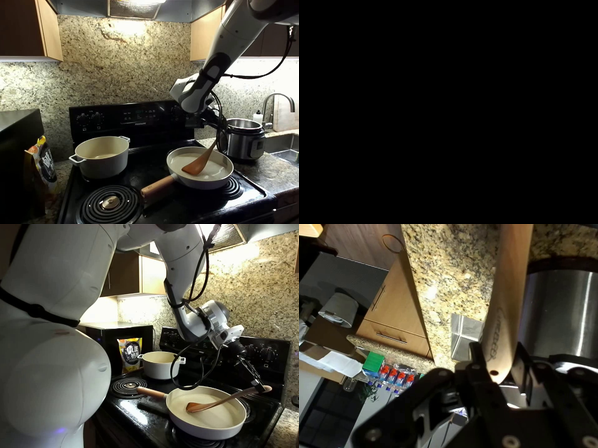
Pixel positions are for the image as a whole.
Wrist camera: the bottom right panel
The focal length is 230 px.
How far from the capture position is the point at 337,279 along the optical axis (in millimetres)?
2729

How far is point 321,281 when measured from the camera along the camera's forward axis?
2.936 m

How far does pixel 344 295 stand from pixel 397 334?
6.638ft

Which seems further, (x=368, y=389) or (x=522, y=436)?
(x=368, y=389)

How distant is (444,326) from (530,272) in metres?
0.428

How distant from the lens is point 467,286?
50.1 centimetres

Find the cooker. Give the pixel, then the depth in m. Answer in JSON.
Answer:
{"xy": [570, 313], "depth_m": 0.288}

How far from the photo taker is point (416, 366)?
4.908ft

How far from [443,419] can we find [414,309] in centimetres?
140.5

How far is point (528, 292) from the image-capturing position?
330 mm

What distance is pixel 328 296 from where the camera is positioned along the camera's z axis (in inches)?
131.75

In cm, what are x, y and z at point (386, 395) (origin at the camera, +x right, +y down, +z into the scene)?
(-135.0, 130.7, 504.7)

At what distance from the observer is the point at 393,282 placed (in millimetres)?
1578

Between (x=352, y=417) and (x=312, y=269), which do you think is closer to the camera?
(x=312, y=269)

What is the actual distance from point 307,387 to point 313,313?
1.926m

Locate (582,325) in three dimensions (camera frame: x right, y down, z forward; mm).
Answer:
(167, -13, 279)

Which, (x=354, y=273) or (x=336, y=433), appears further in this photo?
(x=336, y=433)

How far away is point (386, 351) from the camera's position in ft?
4.647
